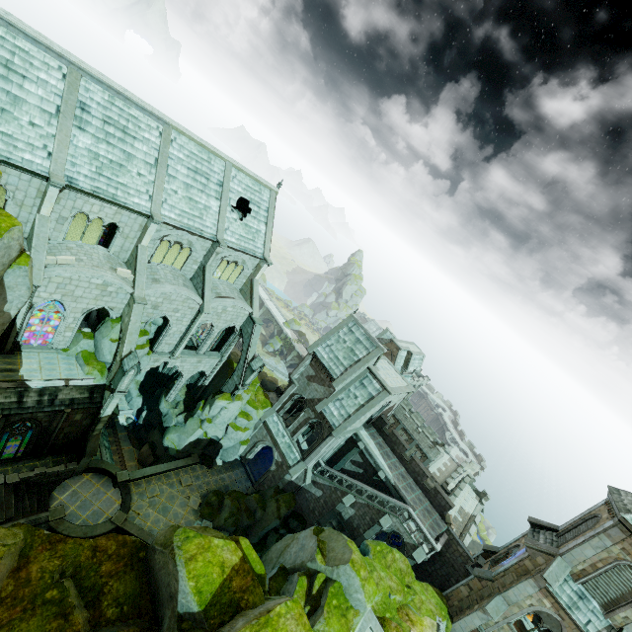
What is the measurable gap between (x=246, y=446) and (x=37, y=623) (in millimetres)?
26050

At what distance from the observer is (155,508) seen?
91.9 feet

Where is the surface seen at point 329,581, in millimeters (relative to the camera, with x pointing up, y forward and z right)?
(-14303, 17047, 719)

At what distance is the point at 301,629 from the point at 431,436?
48.3 metres

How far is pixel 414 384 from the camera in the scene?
6681 cm

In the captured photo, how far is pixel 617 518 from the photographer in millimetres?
19906

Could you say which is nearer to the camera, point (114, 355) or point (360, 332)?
point (114, 355)

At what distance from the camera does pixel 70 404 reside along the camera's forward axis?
22703 mm

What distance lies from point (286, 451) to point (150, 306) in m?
20.1

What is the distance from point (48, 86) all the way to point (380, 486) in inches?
1566

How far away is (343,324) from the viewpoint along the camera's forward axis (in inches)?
1336

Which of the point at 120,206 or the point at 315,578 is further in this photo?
the point at 120,206

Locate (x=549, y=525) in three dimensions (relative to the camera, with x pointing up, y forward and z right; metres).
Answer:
(-16.60, 25.00, 18.48)

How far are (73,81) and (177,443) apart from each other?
1214 inches

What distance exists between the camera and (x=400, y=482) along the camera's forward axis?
102 feet

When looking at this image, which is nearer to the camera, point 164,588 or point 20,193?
point 164,588

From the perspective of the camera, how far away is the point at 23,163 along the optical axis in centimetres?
1797

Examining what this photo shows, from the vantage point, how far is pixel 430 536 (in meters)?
25.7

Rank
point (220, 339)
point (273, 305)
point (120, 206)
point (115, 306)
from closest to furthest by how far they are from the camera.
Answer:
point (120, 206) → point (115, 306) → point (220, 339) → point (273, 305)

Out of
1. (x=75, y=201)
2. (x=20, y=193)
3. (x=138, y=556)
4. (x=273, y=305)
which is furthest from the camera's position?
(x=273, y=305)

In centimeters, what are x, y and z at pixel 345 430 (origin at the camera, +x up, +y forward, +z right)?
(-1105, 3061, 282)

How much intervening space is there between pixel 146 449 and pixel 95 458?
9266 mm

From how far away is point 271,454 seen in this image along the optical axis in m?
40.9
